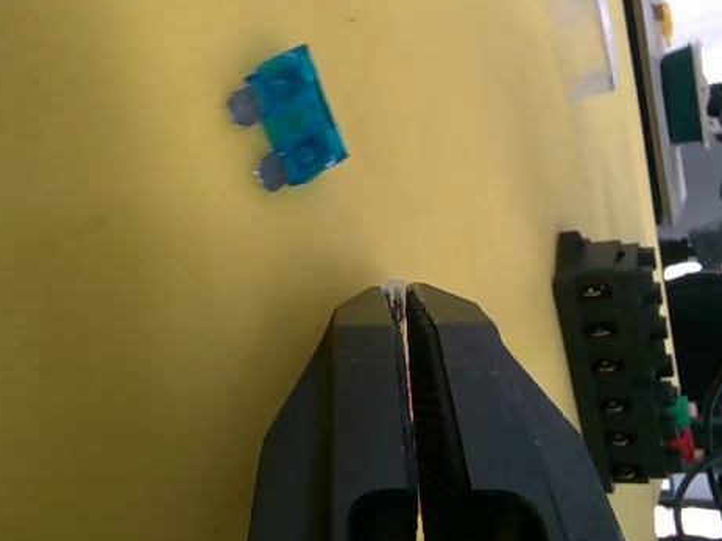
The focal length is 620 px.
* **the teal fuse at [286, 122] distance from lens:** 89mm.
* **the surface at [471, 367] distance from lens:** 72mm.
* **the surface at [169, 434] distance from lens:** 68mm.
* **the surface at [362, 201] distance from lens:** 108mm.
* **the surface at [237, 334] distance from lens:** 78mm.
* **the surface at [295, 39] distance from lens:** 97mm.
